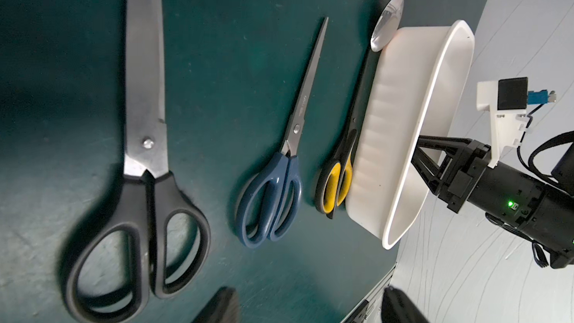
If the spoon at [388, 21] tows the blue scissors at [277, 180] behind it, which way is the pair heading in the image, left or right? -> right
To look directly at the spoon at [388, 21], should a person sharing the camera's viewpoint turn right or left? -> right
